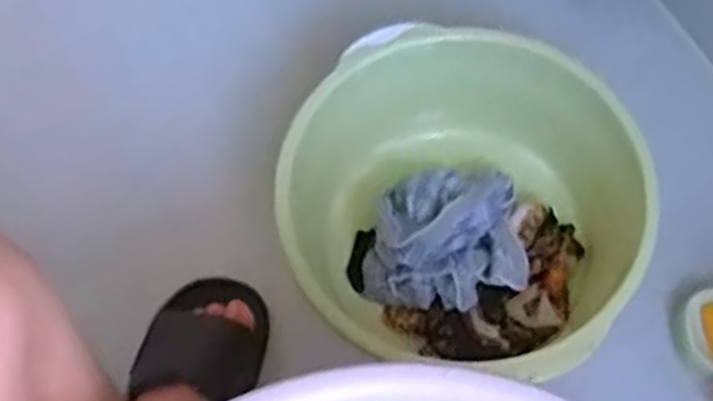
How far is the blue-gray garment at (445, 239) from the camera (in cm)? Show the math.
Edge pixels: (361, 265), (529, 264)
Real size ≈ 16.9 cm
Apparent size = √((529 - 361)² + (265 - 264)²) = 168 px
Focal length ≈ 910 px
Distance = focal length · real size / apparent size = 910 · 16.9 / 168 = 91.5 cm
